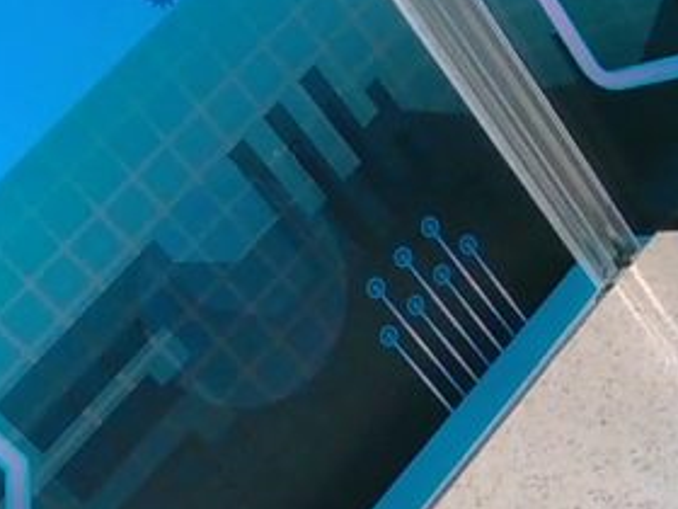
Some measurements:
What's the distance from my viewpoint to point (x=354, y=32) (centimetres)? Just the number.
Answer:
81.1
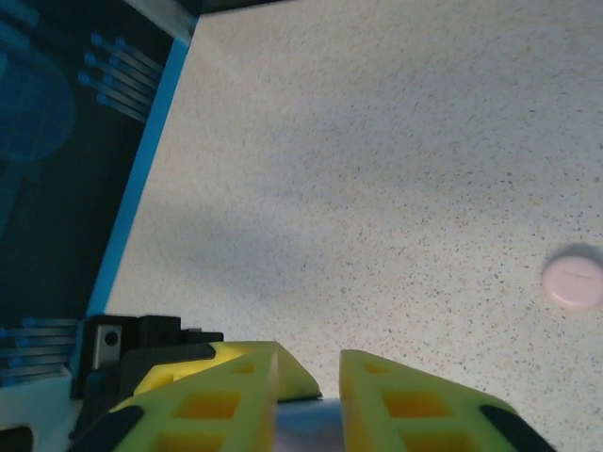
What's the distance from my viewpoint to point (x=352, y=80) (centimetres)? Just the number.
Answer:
50.3
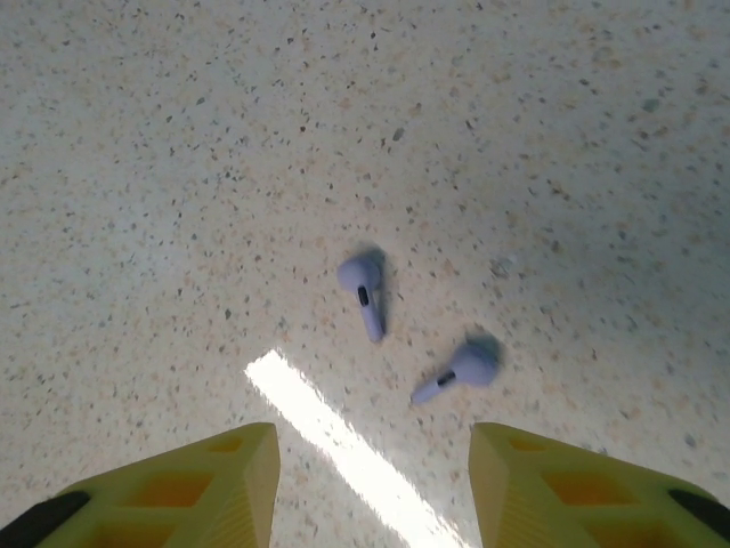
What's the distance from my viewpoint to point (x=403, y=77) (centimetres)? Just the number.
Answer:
17.2
